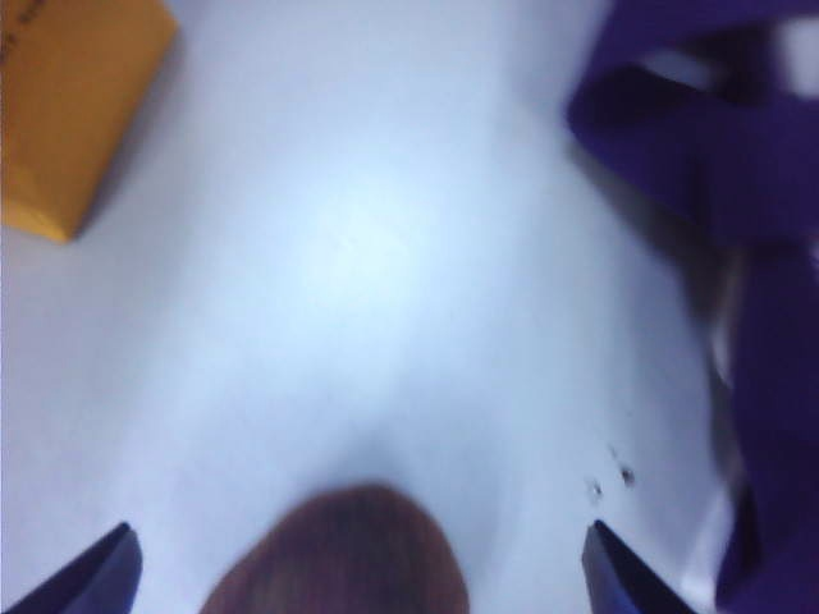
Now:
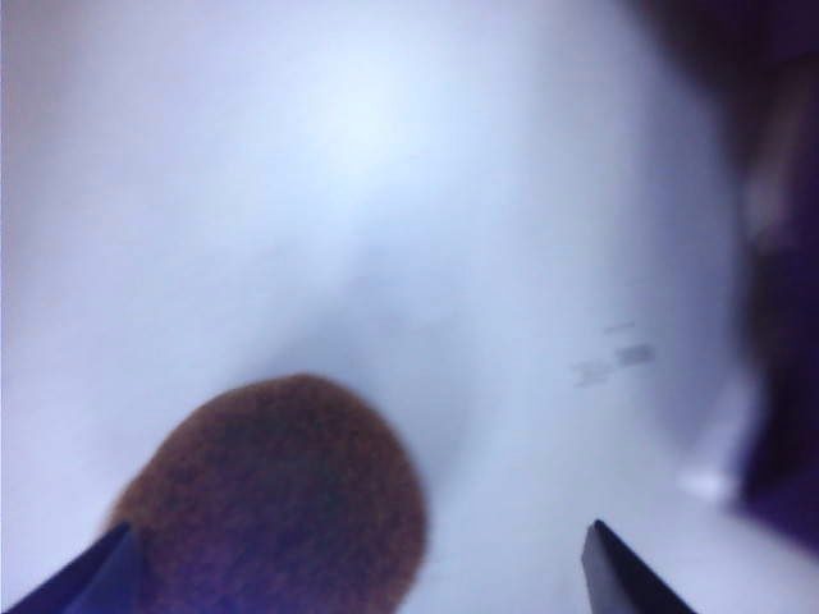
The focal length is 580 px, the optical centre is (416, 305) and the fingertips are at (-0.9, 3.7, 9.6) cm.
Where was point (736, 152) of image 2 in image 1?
[698, 304]
